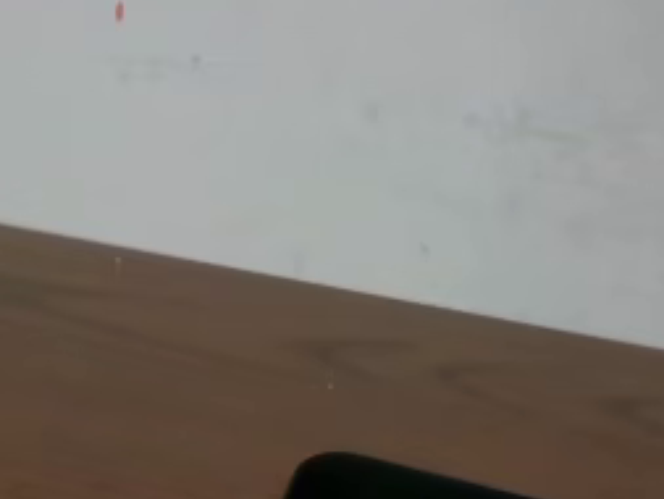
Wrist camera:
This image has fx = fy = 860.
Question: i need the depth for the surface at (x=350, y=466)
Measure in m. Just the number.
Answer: 0.356

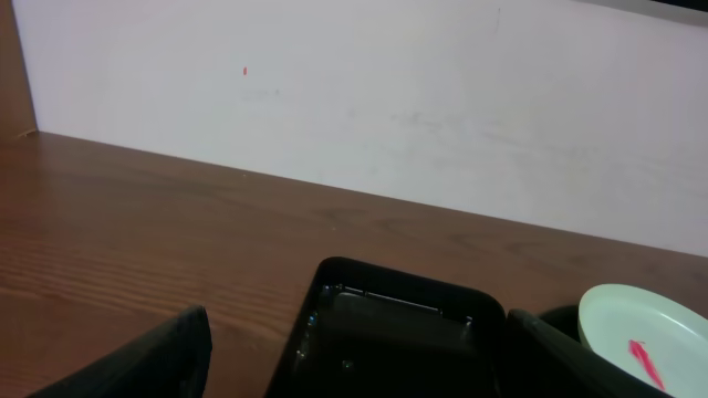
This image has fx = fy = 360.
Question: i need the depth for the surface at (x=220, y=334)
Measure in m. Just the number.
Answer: 0.311

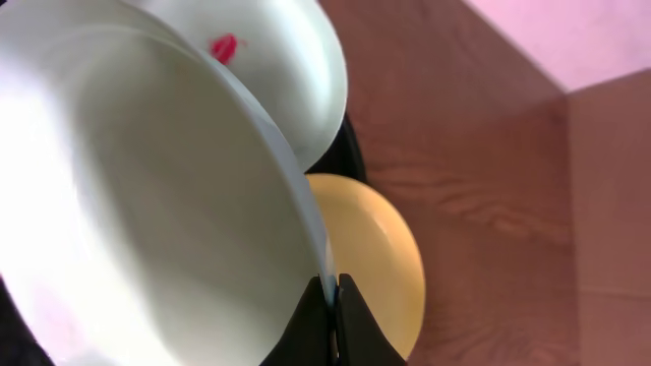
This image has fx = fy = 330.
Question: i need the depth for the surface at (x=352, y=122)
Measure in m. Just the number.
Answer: 0.362

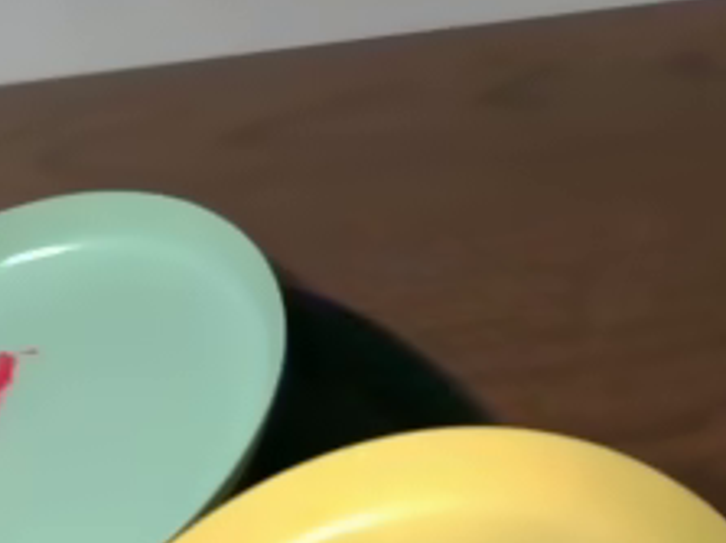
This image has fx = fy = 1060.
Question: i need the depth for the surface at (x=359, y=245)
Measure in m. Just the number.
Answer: 0.448

